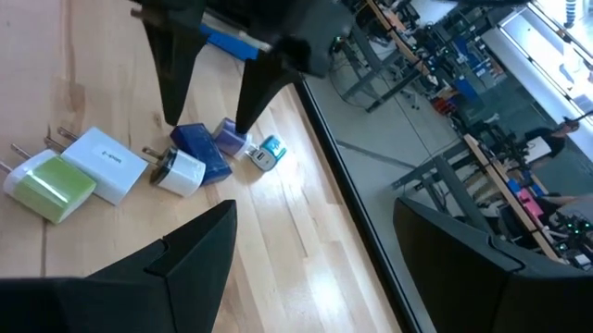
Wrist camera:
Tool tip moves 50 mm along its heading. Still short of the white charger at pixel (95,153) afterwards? yes
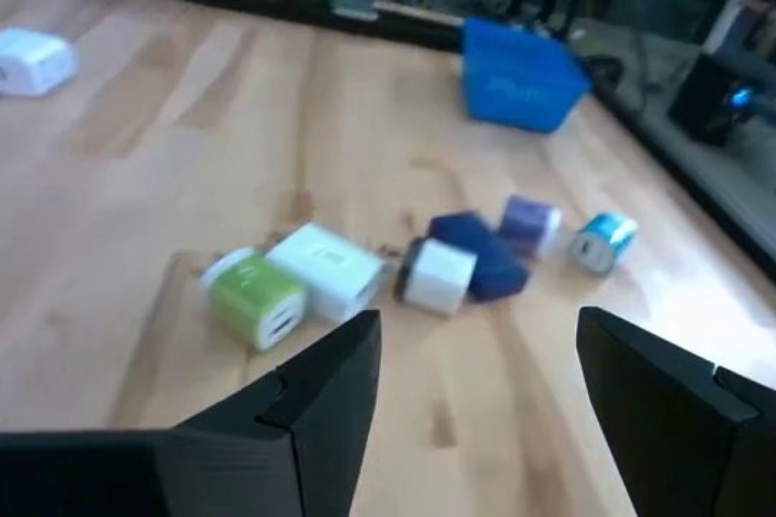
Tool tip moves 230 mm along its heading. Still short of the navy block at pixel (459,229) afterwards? no
